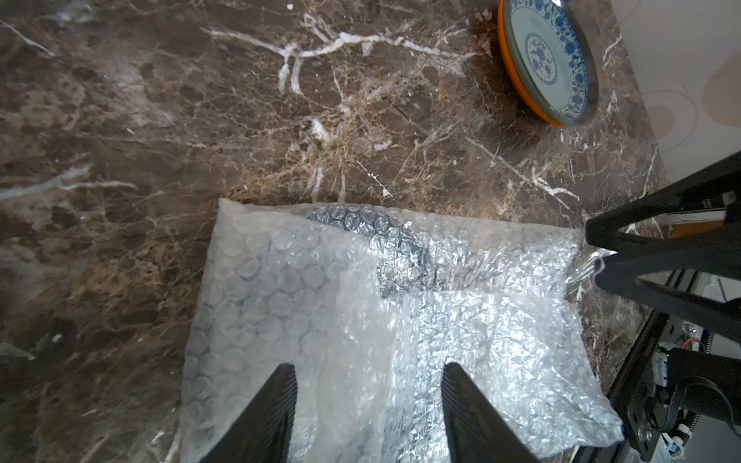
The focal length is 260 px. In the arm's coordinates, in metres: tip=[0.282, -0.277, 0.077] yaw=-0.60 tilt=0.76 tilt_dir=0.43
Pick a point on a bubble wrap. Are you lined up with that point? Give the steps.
Bubble wrap: pixel (366, 294)
Spot straight below the gripper: (318, 339)
Error right in the image ≈ 0.013 m
Error up in the image ≈ 0.026 m
Image right, in the arm's axes = (cos(yaw), sin(yaw)) = (cos(-0.60), sin(-0.60)) = (0.825, -0.565)
Image up, in the arm's axes = (-sin(yaw), cos(yaw)) = (0.565, 0.825)
Move = error right × image right + error up × image up = 0.013 × (0.825, -0.565) + 0.026 × (0.565, 0.825) = (0.025, 0.014) m
Goal = tip + move = (0.282, -0.277) + (0.025, 0.014) = (0.307, -0.263) m
Length of the move = √(0.025² + 0.014²) = 0.029 m
Lined up (within 0.02 m)? 0.029 ≥ 0.02, so no
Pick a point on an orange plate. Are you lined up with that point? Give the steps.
Orange plate: pixel (546, 118)
Spot straight below the gripper: (318, 339)
Error right in the image ≈ 0.214 m
Error up in the image ≈ 0.174 m
Image right, in the arm's axes = (cos(yaw), sin(yaw)) = (cos(-0.60), sin(-0.60)) = (0.825, -0.565)
Image up, in the arm's axes = (-sin(yaw), cos(yaw)) = (0.565, 0.825)
Move = error right × image right + error up × image up = 0.214 × (0.825, -0.565) + 0.174 × (0.565, 0.825) = (0.275, 0.023) m
Goal = tip + move = (0.282, -0.277) + (0.275, 0.023) = (0.557, -0.254) m
Length of the move = √(0.275² + 0.023²) = 0.276 m
Lined up (within 0.02 m)? 0.276 ≥ 0.02, so no
